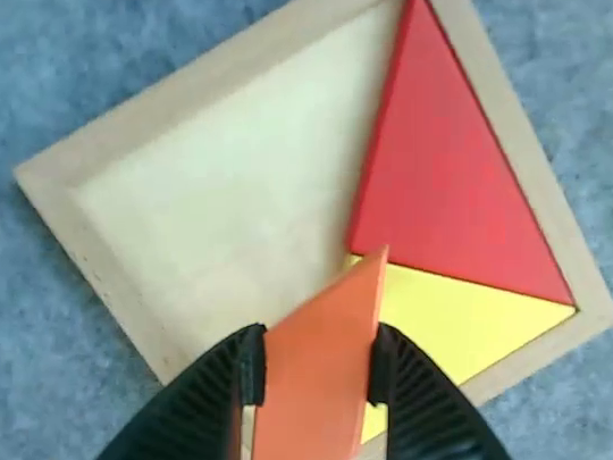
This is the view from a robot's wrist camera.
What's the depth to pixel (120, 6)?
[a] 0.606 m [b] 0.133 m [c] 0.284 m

b

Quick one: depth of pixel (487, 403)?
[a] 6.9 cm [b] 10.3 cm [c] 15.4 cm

c

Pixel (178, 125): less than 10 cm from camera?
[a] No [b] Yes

a

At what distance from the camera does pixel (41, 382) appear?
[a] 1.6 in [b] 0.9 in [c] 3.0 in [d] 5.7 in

d

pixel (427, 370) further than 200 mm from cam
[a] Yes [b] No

b

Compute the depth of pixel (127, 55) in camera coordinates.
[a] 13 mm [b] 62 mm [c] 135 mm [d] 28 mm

c

